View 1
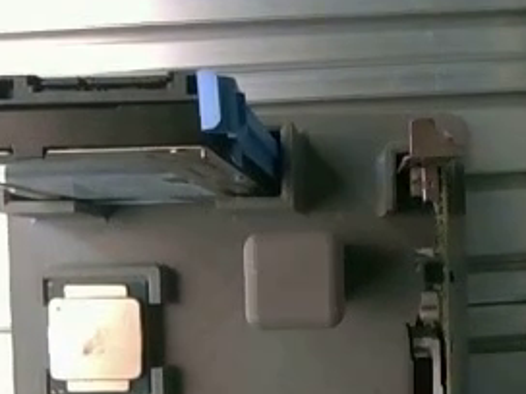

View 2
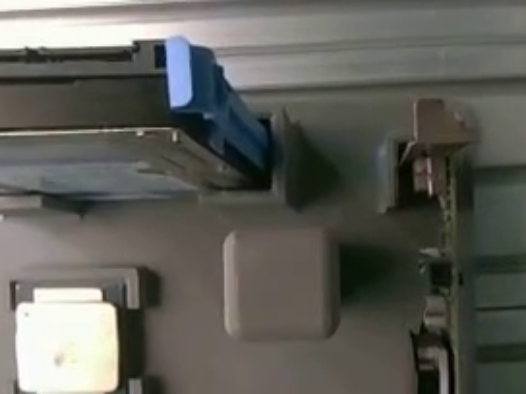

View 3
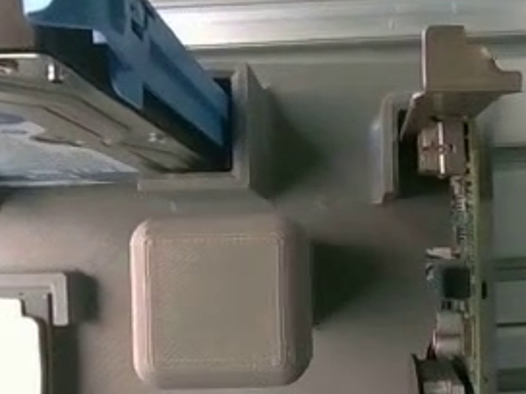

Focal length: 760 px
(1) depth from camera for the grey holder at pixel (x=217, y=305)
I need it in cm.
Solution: approx. 12.8 cm
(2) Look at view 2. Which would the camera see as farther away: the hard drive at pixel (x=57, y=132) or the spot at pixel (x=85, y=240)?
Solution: the spot at pixel (x=85, y=240)
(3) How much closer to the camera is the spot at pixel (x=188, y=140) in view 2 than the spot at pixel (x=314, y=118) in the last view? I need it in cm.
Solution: 6.6 cm
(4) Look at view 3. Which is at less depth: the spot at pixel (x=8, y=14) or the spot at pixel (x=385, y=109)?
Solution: the spot at pixel (x=8, y=14)
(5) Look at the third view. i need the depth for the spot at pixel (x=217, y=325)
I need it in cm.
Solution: approx. 12.8 cm
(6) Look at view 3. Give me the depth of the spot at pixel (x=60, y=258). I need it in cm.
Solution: approx. 27.8 cm
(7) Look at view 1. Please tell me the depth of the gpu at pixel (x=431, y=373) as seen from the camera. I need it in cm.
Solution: approx. 28.1 cm
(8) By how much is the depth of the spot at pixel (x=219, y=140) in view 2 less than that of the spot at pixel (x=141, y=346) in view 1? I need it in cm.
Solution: 13.5 cm
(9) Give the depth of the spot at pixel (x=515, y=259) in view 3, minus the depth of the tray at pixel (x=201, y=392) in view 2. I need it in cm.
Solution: -7.6 cm
